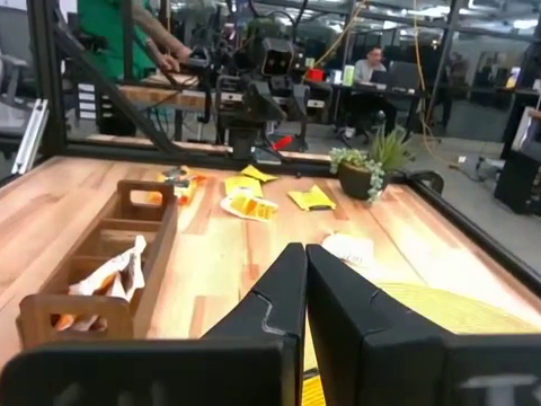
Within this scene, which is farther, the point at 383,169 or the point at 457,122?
the point at 457,122

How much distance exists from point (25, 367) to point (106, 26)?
2.06m

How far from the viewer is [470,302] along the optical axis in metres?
0.41

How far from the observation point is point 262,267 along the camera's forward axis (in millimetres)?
435

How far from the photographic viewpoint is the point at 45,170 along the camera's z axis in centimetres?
63.8

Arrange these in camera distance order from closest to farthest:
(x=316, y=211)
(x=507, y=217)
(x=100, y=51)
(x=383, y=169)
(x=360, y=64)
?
(x=316, y=211) → (x=383, y=169) → (x=100, y=51) → (x=507, y=217) → (x=360, y=64)

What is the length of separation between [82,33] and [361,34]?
3435 millimetres

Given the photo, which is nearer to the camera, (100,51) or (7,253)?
(7,253)

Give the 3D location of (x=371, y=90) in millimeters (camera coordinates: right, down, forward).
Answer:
(1161, -1289, 4181)

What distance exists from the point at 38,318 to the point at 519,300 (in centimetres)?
48.8

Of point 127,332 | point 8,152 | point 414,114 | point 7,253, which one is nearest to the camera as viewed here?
point 127,332

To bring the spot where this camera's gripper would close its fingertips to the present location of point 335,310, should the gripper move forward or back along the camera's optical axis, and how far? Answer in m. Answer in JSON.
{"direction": "back", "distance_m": 0.035}

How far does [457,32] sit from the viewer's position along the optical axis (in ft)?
14.06

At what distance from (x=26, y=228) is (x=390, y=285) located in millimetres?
449

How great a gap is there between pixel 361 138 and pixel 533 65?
1.88 m

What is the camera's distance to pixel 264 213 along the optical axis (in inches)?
22.25

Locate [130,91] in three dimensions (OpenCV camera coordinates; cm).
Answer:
(-61.4, -48.7, 161.1)

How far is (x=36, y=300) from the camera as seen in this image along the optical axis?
0.26m

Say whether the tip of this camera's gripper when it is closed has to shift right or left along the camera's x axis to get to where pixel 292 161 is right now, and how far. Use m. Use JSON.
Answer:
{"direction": "right", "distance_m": 0.035}

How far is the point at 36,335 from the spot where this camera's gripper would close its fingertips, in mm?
257

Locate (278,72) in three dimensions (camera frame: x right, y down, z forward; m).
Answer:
(0.013, -0.201, 0.563)

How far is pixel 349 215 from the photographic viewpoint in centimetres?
59.9

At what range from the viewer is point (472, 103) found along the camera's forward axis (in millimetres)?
4473

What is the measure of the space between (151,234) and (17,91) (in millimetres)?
3192

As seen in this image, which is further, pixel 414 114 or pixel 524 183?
pixel 414 114

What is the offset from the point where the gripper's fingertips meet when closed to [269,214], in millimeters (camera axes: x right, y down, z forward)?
(-13, 0, 457)

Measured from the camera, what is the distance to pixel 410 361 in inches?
1.77
